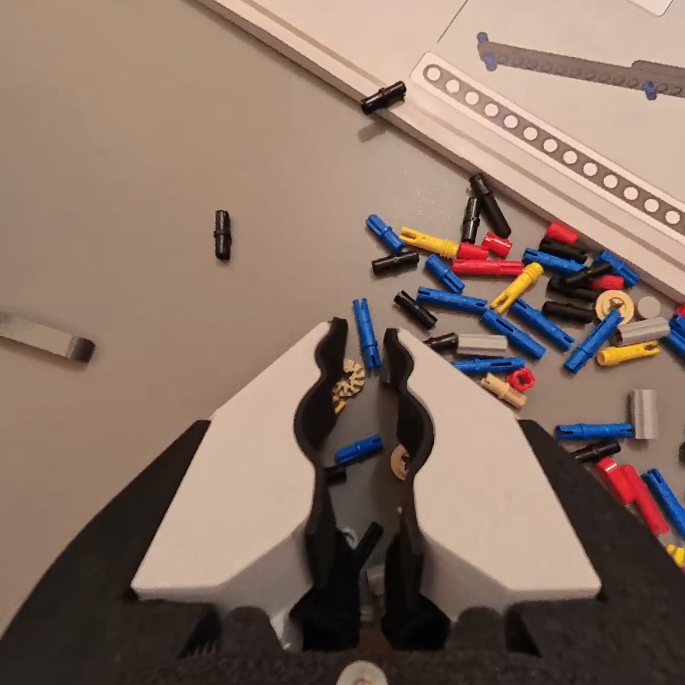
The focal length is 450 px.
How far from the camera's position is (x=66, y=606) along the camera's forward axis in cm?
6.1

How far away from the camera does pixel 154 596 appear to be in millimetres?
62

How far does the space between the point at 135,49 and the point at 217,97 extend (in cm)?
3.6

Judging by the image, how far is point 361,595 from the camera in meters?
0.14

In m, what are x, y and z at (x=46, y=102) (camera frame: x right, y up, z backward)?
(-0.106, 0.085, -0.179)

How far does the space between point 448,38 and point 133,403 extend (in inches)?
6.69

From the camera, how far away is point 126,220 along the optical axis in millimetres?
168

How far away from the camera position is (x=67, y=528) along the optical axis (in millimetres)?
148

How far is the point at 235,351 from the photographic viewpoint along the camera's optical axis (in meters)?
0.16

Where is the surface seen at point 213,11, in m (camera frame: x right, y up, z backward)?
(-0.047, 0.121, -0.184)

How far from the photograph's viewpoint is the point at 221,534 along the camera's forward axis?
0.231 feet

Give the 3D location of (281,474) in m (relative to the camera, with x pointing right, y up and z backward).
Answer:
(-0.011, -0.025, -0.081)

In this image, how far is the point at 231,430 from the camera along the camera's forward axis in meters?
0.09

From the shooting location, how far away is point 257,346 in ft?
0.51
